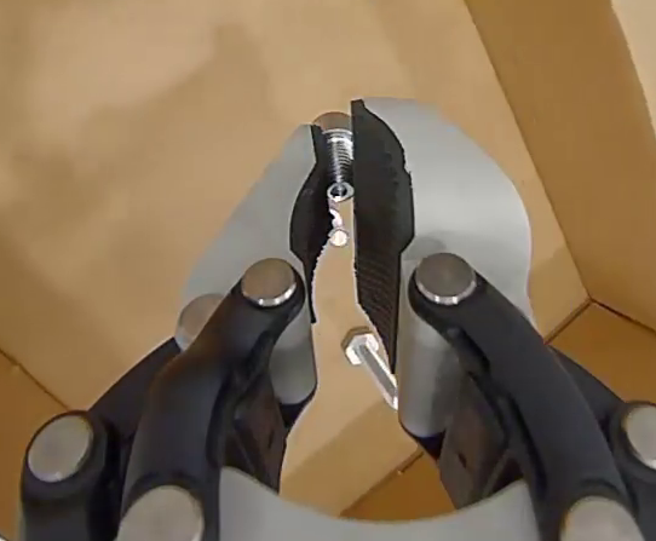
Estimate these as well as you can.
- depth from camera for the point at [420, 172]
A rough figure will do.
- 0.10 m
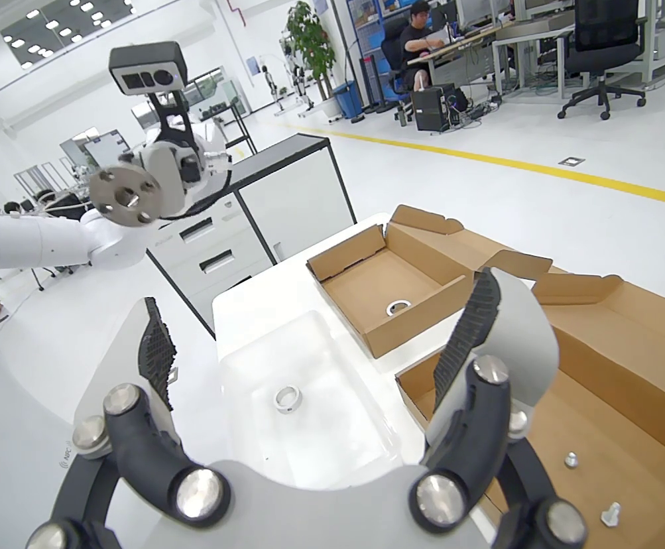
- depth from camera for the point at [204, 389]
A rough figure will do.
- 1.65 m
